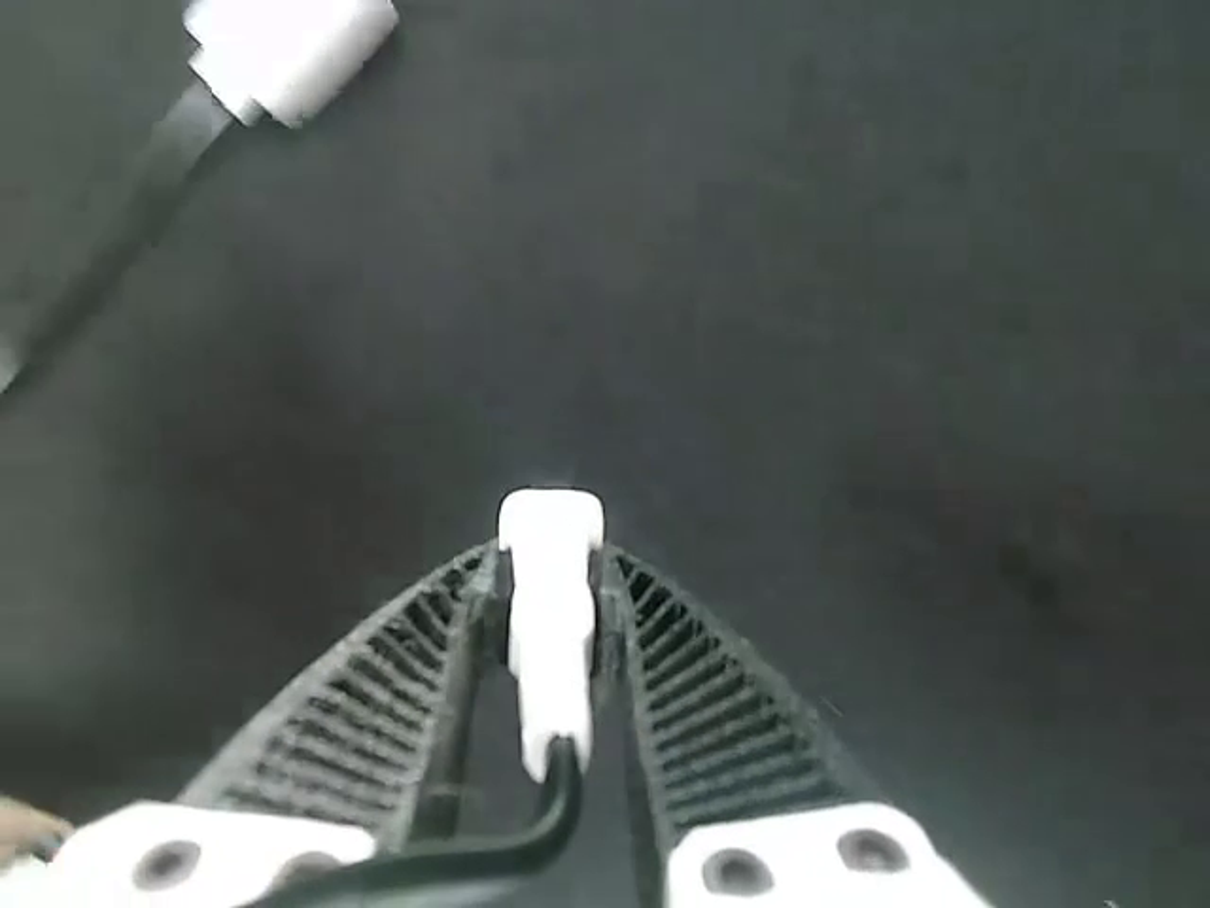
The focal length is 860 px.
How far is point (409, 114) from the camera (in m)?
0.246
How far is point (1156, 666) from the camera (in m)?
0.215
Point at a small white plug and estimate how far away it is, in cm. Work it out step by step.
Location: (551, 627)
Endpoints: (509, 635), (594, 635)
Apparent span = 594 - 509 = 85 px
Actual span ≈ 1.2 cm
Depth = focal length × actual span / apparent span = 860 × 1.2 / 85 = 12.1 cm
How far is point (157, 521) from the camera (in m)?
0.249
